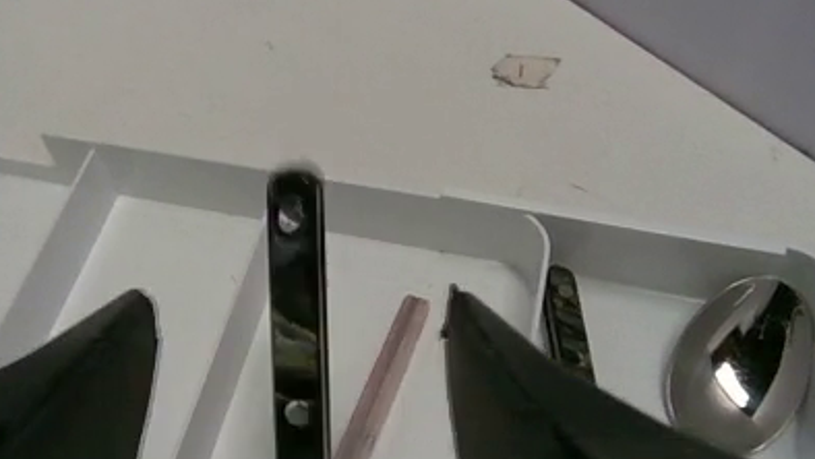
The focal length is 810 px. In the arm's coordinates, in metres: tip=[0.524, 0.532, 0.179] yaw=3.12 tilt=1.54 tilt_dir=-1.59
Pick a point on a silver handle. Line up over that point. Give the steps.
Silver handle: at (298, 426)
Spot straight below the gripper: (318, 405)
Gap right in the image ~ -0.005 m
Gap up in the image ~ -0.002 m
Image right, in the arm's axes = (cos(yaw), sin(yaw)) = (cos(3.12), sin(3.12)) = (-1.000, 0.022)
Image up, in the arm's axes = (-sin(yaw), cos(yaw)) = (-0.022, -1.000)
Move = gap right * image right + gap up * image up = -0.005 * (-1.000, 0.022) + (-0.002) * (-0.022, -1.000) = (0.005, 0.002) m
Target = tip + move = (0.524, 0.532) + (0.005, 0.002) = (0.529, 0.534) m
Distance to move = sqrt(0.005**2 + 0.002**2) = 0.005 m
Lined up before moving (within 0.02 m)? 0.005 < 0.02, so yes
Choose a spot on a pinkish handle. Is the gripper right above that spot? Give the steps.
Pinkish handle: at (371, 395)
Spot straight below the gripper: (318, 405)
Gap right in the image ~ 0.010 m
Gap up in the image ~ 0.048 m
Image right, in the arm's axes = (cos(yaw), sin(yaw)) = (cos(3.12), sin(3.12)) = (-1.000, 0.022)
Image up, in the arm's axes = (-sin(yaw), cos(yaw)) = (-0.022, -1.000)
Move = gap right * image right + gap up * image up = 0.010 * (-1.000, 0.022) + 0.048 * (-0.022, -1.000) = (-0.011, -0.048) m
Target = tip + move = (0.524, 0.532) + (-0.011, -0.048) = (0.513, 0.484) m
Distance to move = sqrt((-0.011)**2 + (-0.048)**2) = 0.049 m
Lined up (within 0.02 m)? 0.049 >= 0.02, so no
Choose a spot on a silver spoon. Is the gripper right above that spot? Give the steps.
Silver spoon: at (737, 364)
Spot straight below the gripper: (318, 405)
Gap right in the image ~ 0.131 m
Gap up in the image ~ 0.046 m
Image right, in the arm's axes = (cos(yaw), sin(yaw)) = (cos(3.12), sin(3.12)) = (-1.000, 0.022)
Image up, in the arm's axes = (-sin(yaw), cos(yaw)) = (-0.022, -1.000)
Move = gap right * image right + gap up * image up = 0.131 * (-1.000, 0.022) + 0.046 * (-0.022, -1.000) = (-0.132, -0.043) m
Target = tip + move = (0.524, 0.532) + (-0.132, -0.043) = (0.392, 0.489) m
Distance to move = sqrt((-0.132)**2 + (-0.043)**2) = 0.139 m
Lined up (within 0.02 m)? 0.139 >= 0.02, so no
